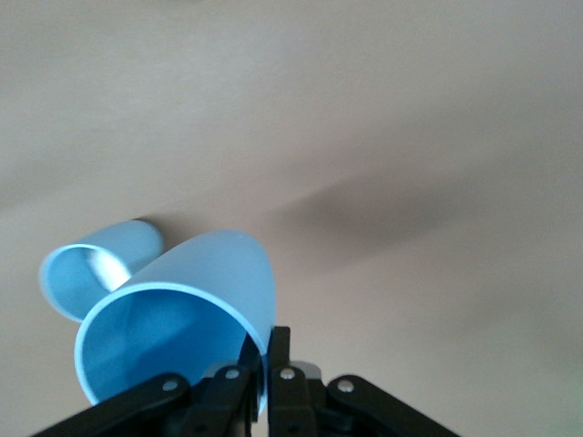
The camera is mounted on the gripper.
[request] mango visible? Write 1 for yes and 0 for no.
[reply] 0
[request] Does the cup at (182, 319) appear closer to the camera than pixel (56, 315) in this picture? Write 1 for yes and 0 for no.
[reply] 1
